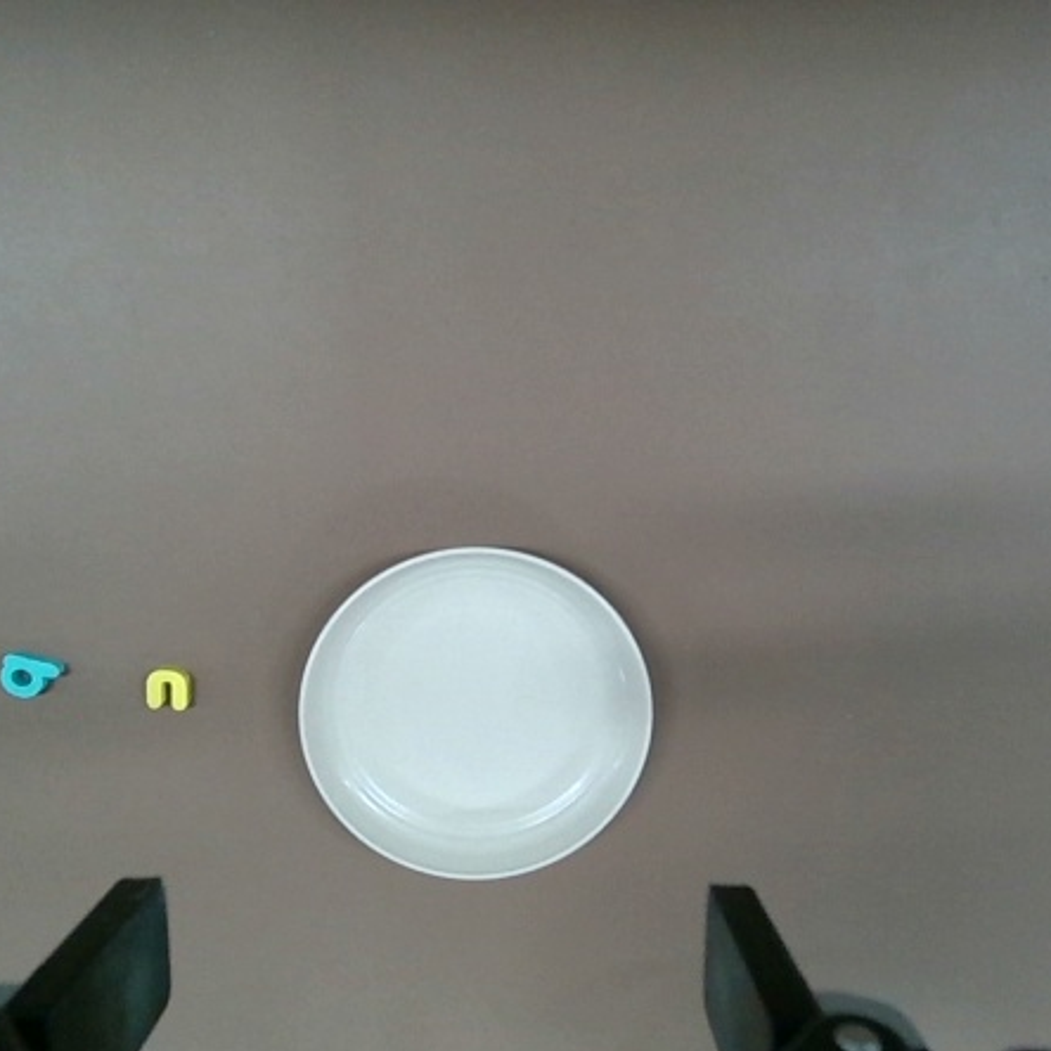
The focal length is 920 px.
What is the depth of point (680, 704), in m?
0.540
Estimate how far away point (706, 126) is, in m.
0.472
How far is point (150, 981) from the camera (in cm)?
14.3
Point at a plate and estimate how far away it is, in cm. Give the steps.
Pixel: (476, 692)
Endpoints: (302, 729), (648, 697)
Span in pixels = sqrt((648 - 302)^2 + (729 - 697)^2) = 347 px
Actual span: about 19.6 cm
Distance = focal length * actual span / span in pixels = 920 * 19.6 / 347 = 52.0 cm
